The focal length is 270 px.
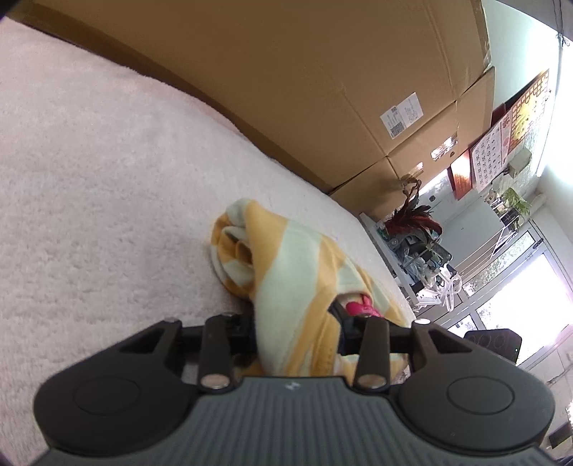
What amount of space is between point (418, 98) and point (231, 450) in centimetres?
55.1

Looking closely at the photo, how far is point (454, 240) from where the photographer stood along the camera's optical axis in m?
1.113

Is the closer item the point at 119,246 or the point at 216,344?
the point at 216,344

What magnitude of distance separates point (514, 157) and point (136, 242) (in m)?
1.442

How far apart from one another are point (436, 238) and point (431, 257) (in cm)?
7.6

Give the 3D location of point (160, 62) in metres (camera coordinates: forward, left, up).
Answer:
(0.245, 0.165, 0.218)

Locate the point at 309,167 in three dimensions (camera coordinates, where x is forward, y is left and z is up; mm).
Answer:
(502, -28, 138)

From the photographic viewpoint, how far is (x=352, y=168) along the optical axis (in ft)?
1.773

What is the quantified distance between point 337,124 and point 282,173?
5.46 inches

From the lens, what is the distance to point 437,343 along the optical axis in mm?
80

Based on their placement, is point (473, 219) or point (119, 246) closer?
point (119, 246)

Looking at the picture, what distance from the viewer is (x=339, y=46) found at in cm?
30.1

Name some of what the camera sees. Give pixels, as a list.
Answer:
- pink tag (362, 308)
- glass door (519, 286)

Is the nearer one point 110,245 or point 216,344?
point 216,344

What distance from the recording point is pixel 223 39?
0.251 meters

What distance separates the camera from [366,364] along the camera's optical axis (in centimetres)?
6.8

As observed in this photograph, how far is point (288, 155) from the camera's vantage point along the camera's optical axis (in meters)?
0.458

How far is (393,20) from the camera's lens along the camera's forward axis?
0.276m
